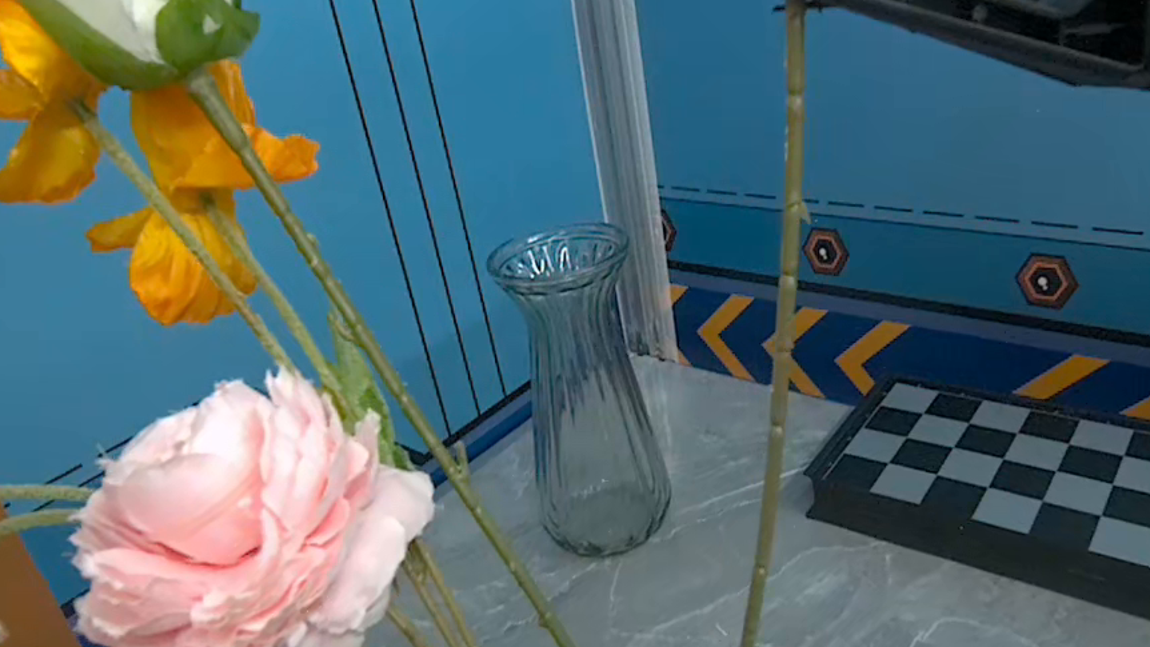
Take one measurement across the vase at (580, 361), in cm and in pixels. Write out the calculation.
Physical span ≈ 22.8 cm
Opposite edges: (552, 229), (621, 552)
Span in the image = √((621 - 552)² + (552 - 229)²) = 330 px
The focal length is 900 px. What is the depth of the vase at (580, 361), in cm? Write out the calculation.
Distance from the camera = focal length · physical span / span in the image = 900 · 22.8 / 330 = 62.2 cm
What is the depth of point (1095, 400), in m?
0.732
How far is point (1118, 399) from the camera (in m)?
0.721
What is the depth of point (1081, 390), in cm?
73.8
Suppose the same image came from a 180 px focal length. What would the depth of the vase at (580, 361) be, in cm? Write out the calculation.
Distance from the camera = focal length · physical span / span in the image = 180 · 22.8 / 330 = 12.4 cm
